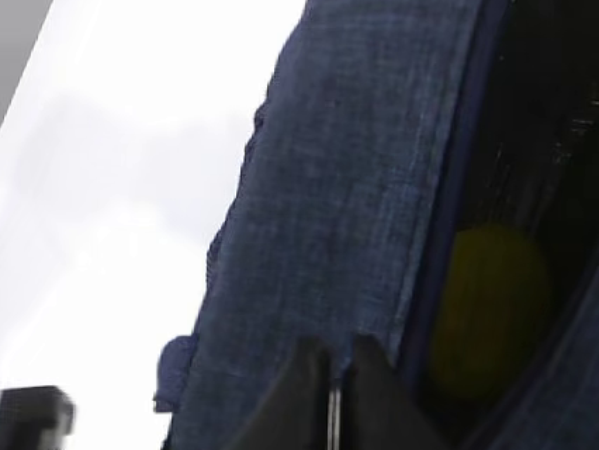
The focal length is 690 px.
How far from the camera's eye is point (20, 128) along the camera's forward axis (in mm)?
763

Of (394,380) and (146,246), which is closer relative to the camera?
(394,380)

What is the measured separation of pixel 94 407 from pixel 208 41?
0.991 feet

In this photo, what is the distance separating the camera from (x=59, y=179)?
676 mm

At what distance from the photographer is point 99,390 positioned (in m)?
0.550

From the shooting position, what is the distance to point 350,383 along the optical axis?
0.325ft

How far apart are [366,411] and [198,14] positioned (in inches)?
21.07

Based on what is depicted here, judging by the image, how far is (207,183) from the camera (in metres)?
0.522

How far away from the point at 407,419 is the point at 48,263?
0.614 meters

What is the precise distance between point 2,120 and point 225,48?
43.7 centimetres

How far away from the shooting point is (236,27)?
1.772 ft

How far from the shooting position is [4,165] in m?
0.768

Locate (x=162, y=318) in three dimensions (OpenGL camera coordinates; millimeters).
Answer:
(-102, -70, -522)

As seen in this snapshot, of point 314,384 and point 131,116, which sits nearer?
point 314,384

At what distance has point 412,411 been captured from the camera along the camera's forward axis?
0.090m

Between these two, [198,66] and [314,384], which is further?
[198,66]

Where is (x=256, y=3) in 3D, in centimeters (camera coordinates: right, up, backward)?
(-3.2, 16.8, -53.1)

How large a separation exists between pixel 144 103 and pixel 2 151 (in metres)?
0.259

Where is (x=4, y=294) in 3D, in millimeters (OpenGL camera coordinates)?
(-287, -68, -695)

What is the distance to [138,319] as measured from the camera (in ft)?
1.769

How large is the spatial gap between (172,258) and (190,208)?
0.040 metres
